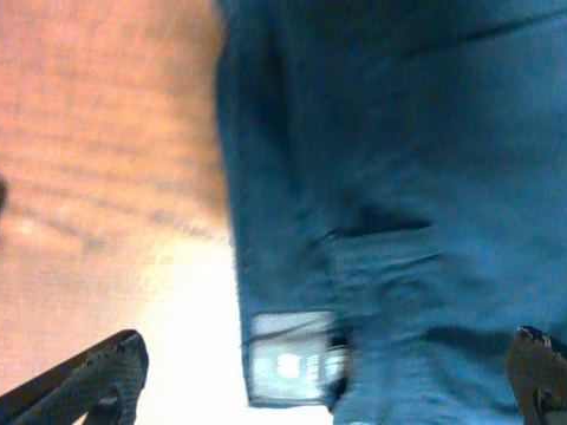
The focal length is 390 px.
Measure the gap from the fingertips to the navy cloth @ (x=462, y=136). Round it. -> Roughly 13 cm.
